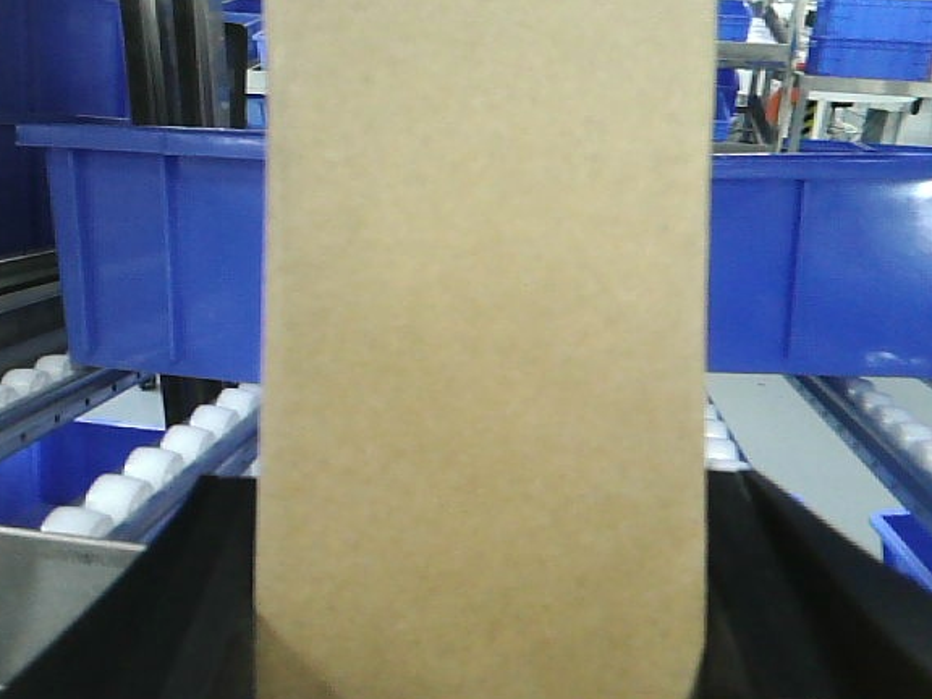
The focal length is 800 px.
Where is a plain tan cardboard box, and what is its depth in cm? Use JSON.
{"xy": [484, 319], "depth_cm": 7.3}
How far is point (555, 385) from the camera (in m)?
0.074
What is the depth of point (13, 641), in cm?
32.2
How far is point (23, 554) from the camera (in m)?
0.316
